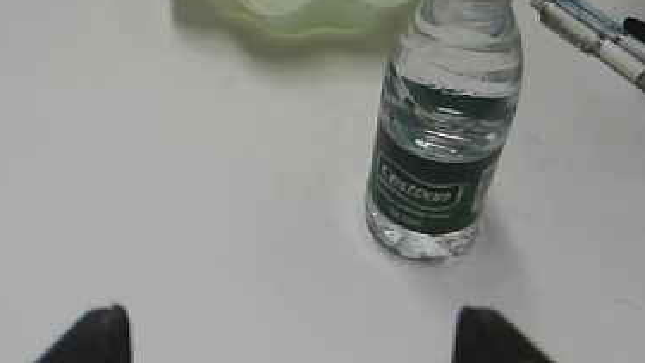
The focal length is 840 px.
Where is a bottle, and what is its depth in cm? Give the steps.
Location: (446, 104)
Endpoints: (384, 74), (517, 107)
Size in the image = √((517 − 384)² + (107 − 74)²) = 137 px
Real size ≈ 5.6 cm
Depth = focal length × real size ÷ size in the image = 840 × 5.6 ÷ 137 = 34.3 cm
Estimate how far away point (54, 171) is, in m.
0.46
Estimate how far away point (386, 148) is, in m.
0.38
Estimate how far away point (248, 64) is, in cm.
52.5
